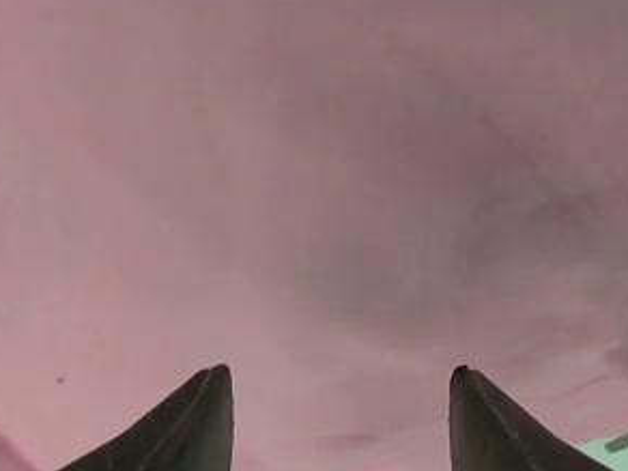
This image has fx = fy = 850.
- How far are the surface at [7, 7] and the surface at [439, 457] from each other? Roughly is fine.
- The surface at [439, 457] lies at a distance from the surface at [7, 7] of about 6 in.
- how about the surface at [368, 362], is it farther than 10 in from the camera
Write 1 for yes and 0 for no.
- 0
- Which of the surface at [609, 269] and the surface at [379, 59] is the camera farther from?
- Of the surface at [609, 269] and the surface at [379, 59], the one with the larger depth is the surface at [609, 269].
